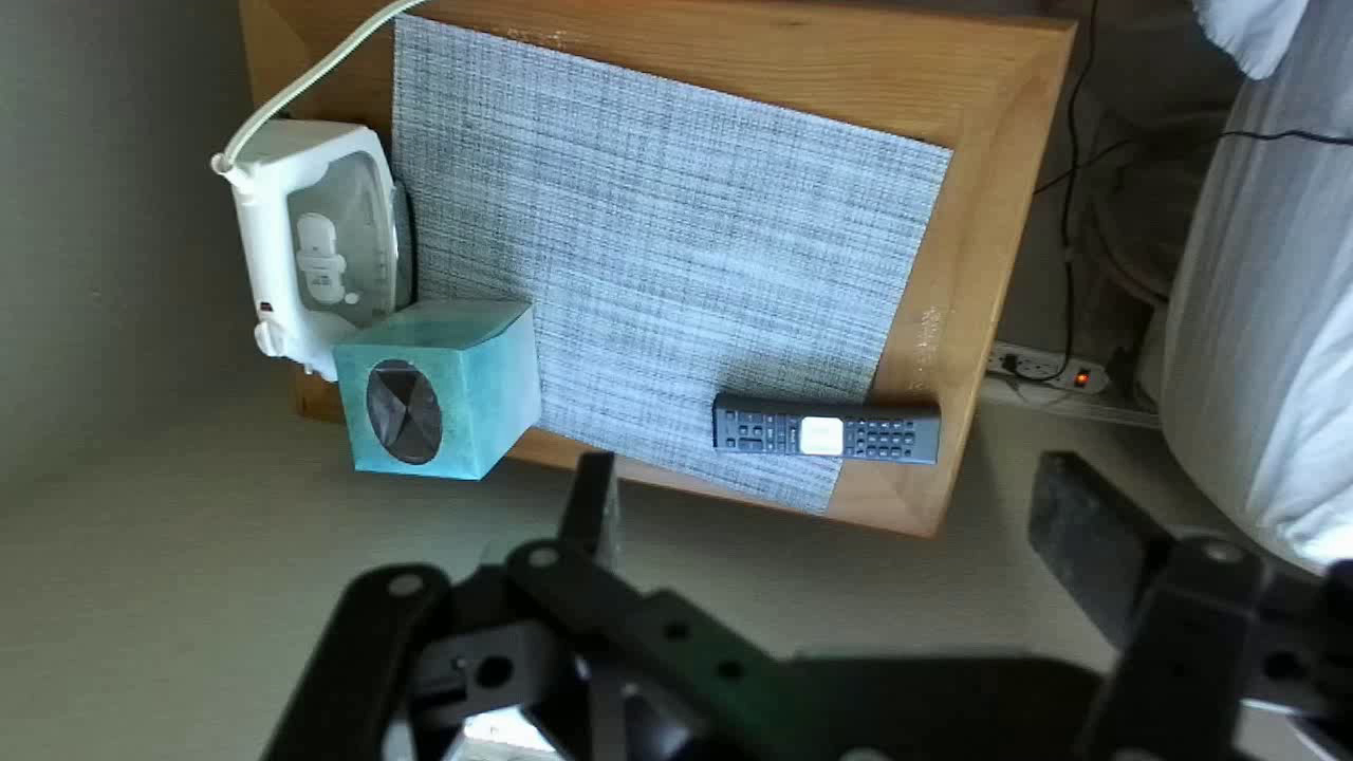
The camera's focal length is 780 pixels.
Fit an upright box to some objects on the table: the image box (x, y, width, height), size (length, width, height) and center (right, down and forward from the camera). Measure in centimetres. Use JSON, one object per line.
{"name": "teal tissue box", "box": [334, 300, 207, 180], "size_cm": [12.4, 11.9, 12.7], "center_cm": [-19.3, -0.2, 67.4]}

